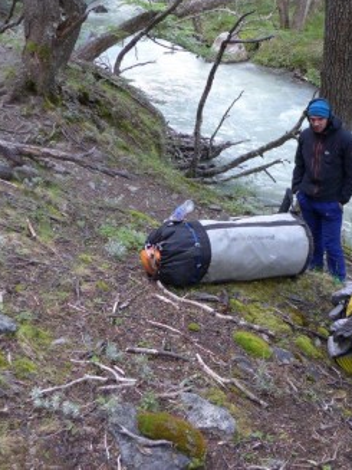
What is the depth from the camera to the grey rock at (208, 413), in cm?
330.5
